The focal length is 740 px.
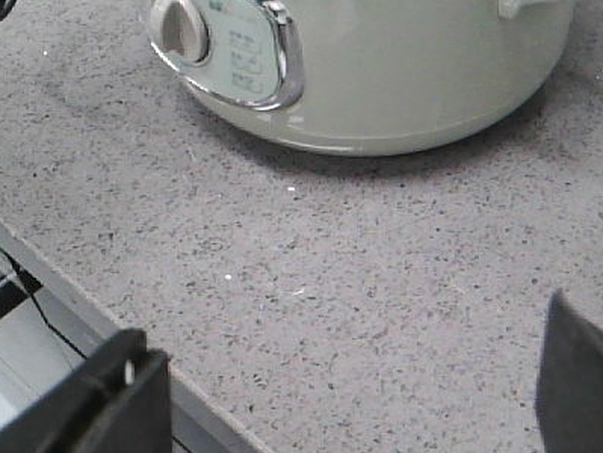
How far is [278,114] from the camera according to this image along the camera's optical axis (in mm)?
365

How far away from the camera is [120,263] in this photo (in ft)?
1.23

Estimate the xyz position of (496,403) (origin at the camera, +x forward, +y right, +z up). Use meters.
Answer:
(0.319, 0.083, -0.075)

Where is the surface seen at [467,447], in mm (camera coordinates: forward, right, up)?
(308, 68, -89)

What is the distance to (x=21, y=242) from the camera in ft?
1.27

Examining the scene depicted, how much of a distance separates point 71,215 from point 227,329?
0.365 feet

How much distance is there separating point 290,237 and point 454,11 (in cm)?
13.7

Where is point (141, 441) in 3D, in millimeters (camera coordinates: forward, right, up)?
(106, -22, -29)

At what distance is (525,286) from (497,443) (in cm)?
7.9

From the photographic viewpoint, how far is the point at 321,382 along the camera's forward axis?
0.33 meters

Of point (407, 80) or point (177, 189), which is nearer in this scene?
point (407, 80)

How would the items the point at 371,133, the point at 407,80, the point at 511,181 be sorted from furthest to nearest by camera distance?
the point at 511,181, the point at 371,133, the point at 407,80

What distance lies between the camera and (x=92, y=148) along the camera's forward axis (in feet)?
1.39

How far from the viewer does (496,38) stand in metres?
0.34

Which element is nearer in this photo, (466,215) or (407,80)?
(407,80)

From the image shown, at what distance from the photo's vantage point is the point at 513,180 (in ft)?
1.30

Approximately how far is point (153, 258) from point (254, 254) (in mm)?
50

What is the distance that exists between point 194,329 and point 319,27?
0.15 meters

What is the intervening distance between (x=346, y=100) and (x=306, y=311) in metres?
0.10

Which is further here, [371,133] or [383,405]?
[371,133]

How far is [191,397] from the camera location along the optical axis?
13.20 inches

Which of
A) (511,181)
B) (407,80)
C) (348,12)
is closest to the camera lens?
(348,12)

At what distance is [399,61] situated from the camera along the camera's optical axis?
1.092 feet
